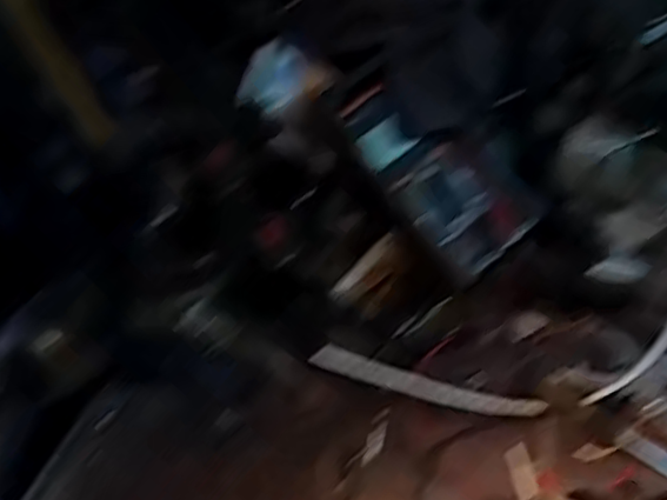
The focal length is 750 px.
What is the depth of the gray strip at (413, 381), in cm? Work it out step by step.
Edges: (313, 354), (537, 415)
Actual size ≈ 20.2 cm
Apparent size = √((537 − 313)² + (415 − 354)²) = 232 px
Distance from the camera = focal length × actual size / apparent size = 750 × 20.2 / 232 = 65.3 cm
